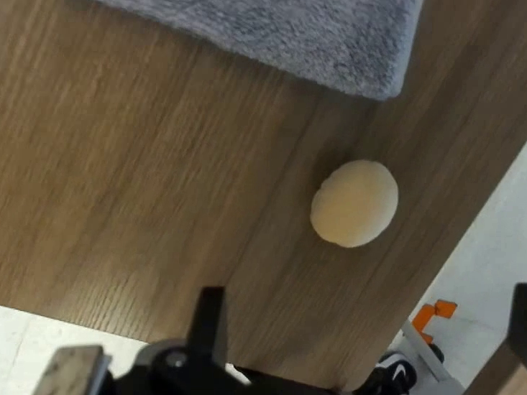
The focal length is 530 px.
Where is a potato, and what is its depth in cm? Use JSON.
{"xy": [354, 204], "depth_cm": 30.3}
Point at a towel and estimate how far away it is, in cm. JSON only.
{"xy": [311, 31], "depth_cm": 26.5}
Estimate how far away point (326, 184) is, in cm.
31.4
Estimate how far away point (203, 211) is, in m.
0.308
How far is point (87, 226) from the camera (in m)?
0.294
